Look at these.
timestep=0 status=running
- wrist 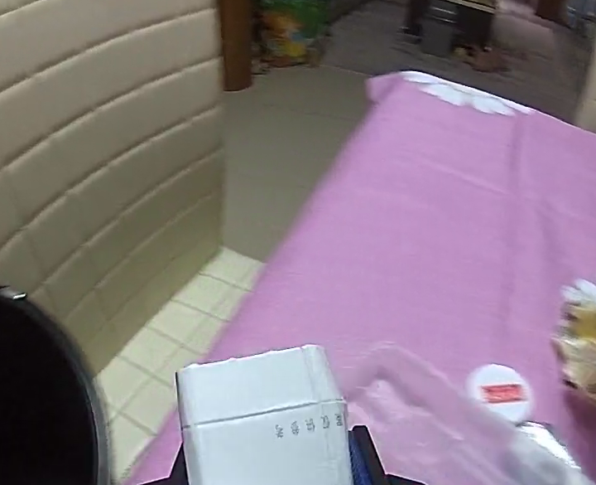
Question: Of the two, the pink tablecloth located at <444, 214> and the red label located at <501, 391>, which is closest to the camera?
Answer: The red label

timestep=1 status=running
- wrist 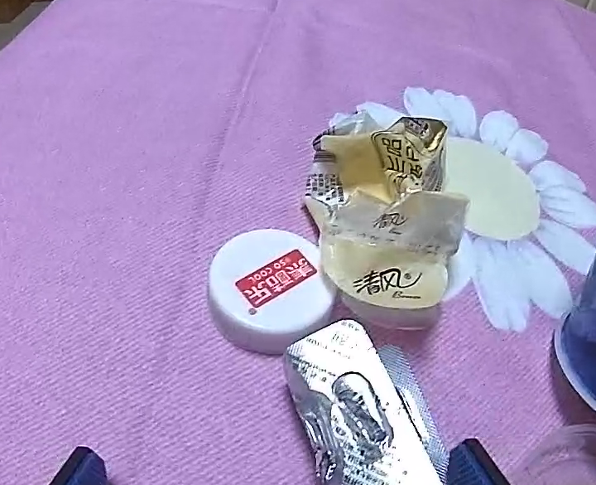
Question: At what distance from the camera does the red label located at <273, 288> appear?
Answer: 14.7 centimeters

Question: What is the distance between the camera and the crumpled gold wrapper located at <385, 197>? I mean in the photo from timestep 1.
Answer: 15.9 centimeters

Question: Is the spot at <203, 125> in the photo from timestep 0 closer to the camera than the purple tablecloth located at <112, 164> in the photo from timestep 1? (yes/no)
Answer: No

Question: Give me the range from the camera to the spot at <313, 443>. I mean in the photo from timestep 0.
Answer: 9.1 centimeters

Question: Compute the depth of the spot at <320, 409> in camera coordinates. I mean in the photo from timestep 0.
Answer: 9.4 centimeters

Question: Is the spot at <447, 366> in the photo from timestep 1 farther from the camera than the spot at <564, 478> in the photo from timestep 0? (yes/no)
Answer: No

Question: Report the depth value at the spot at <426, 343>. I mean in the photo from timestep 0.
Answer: 28.0 centimeters

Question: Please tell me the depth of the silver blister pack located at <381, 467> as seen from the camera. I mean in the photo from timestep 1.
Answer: 10.5 centimeters

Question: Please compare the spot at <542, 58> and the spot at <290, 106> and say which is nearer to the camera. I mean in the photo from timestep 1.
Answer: The spot at <290, 106>

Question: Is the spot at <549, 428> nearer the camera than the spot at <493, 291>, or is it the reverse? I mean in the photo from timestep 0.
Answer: The spot at <549, 428>

